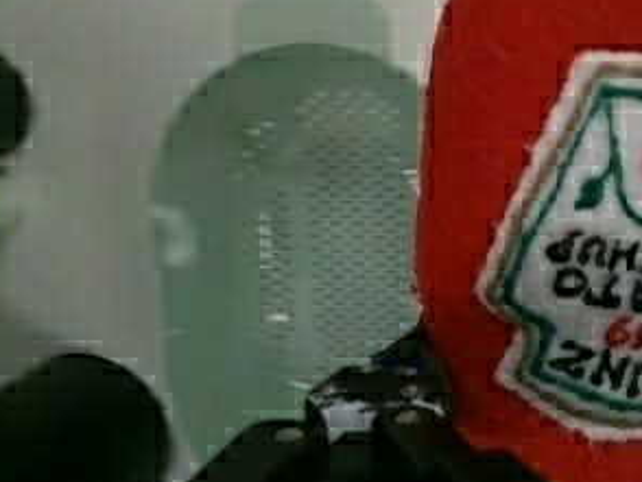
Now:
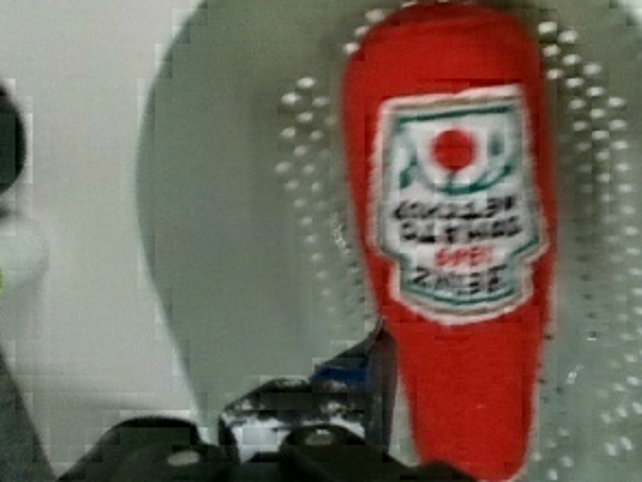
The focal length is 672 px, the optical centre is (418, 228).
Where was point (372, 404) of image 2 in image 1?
on the gripper
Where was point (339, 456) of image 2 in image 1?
on the gripper
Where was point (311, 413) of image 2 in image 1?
on the gripper
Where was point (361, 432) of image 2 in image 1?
on the gripper
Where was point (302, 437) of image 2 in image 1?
on the gripper
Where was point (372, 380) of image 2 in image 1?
on the gripper
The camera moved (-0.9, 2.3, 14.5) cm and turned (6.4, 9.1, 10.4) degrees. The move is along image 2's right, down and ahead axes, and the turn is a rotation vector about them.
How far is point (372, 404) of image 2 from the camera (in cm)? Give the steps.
Match in image 1: it moves with the camera, so can't triangulate
Estimated depth ≈ 11.8 cm
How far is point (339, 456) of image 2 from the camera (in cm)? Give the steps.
Match in image 1: it moves with the camera, so can't triangulate
Estimated depth ≈ 9.8 cm
